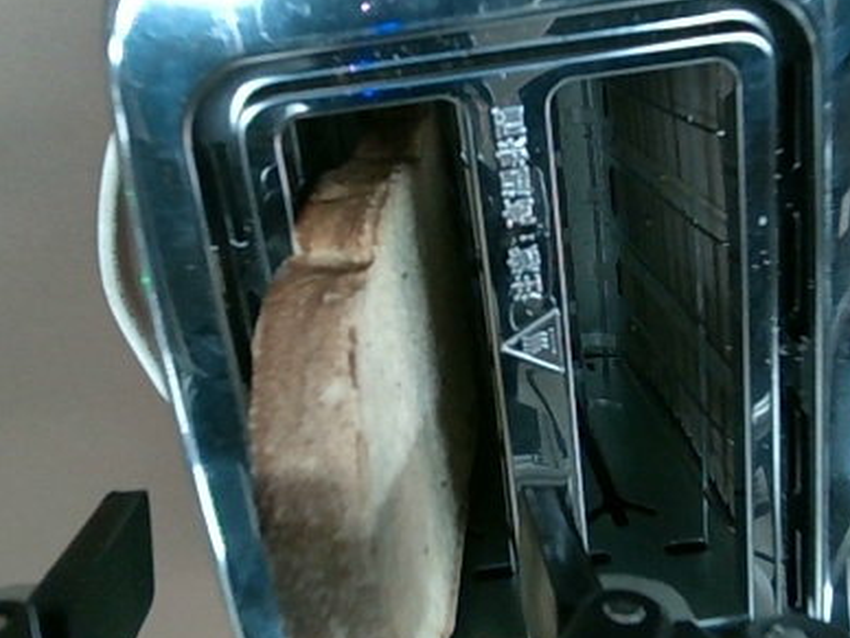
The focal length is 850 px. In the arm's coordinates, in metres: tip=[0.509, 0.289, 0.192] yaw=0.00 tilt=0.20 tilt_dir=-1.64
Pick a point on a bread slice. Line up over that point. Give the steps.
Bread slice: pixel (362, 437)
Going straight down, the gripper lands at: (337, 523)
Gap right in the image ≈ 0.007 m
Gap up in the image ≈ 0.033 m
Image right, in the arm's axes = (cos(yaw), sin(yaw)) = (cos(0.00), sin(0.00)) = (1.000, 0.000)
Image up, in the arm's axes = (-sin(yaw), cos(yaw)) = (0.000, 1.000)
Move = gap right × image right + gap up × image up = 0.007 × (1.000, 0.000) + 0.033 × (0.000, 1.000) = (0.007, 0.033) m
New position = tip + move = (0.509, 0.289) + (0.007, 0.033) = (0.516, 0.322) m
Length of the move = √(0.007² + 0.033²) = 0.034 m
Lined up before the move (within 0.02 m)? 0.034 ≥ 0.02, so no
